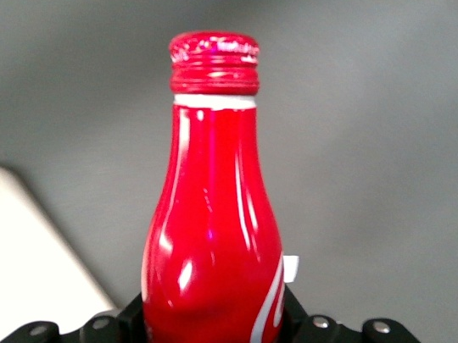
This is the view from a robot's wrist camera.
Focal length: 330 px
- In top-left-origin pixel coordinates, would checking whether the y of the bottle at (212, 262) is below the y of the red cap at (215, 63) numerically return true?
= no
- A graduated filter darkens the photo progressively toward its top edge. Which of the bottle at (212, 262) or the red cap at (215, 63) gets darkened more?
= the red cap
